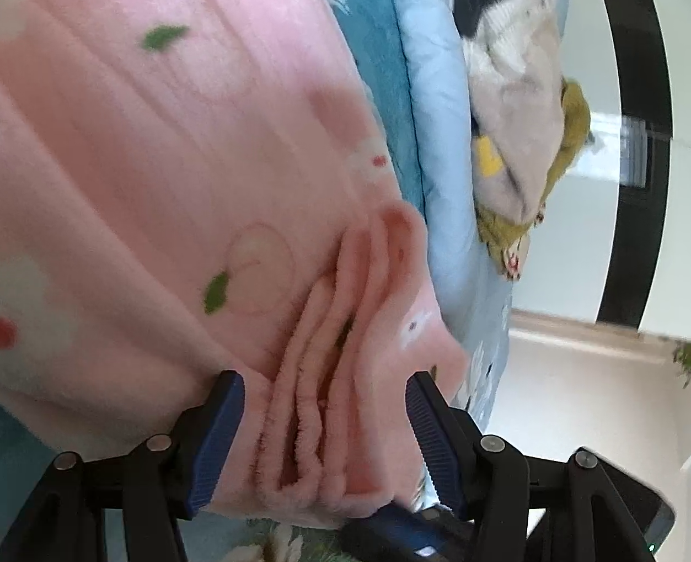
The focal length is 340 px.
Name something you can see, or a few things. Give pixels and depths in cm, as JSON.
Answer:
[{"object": "light blue quilt", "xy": [432, 81], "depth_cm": 25.1}, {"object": "pink fleece garment", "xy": [123, 164], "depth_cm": 7.6}]

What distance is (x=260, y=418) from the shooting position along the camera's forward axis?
0.117 metres

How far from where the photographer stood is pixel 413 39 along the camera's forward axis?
23.4 cm

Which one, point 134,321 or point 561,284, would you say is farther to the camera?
point 561,284

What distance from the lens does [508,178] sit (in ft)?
1.101

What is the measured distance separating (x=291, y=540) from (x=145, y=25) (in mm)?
302

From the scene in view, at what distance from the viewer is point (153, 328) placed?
8.1cm

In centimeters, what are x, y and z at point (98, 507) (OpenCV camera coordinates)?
(-5.7, 5.5, 5.0)

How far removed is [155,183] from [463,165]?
27.5 centimetres

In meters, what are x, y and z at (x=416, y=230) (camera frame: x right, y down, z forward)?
(0.033, -0.023, 0.153)

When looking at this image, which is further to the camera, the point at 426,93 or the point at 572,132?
the point at 572,132

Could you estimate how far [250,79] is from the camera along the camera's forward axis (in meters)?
0.105

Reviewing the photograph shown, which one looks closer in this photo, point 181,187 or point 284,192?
point 181,187

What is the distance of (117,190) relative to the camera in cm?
7.6

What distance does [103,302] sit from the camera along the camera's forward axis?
69 mm

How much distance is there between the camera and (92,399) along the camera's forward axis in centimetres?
6.7

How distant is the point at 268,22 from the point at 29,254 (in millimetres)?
120
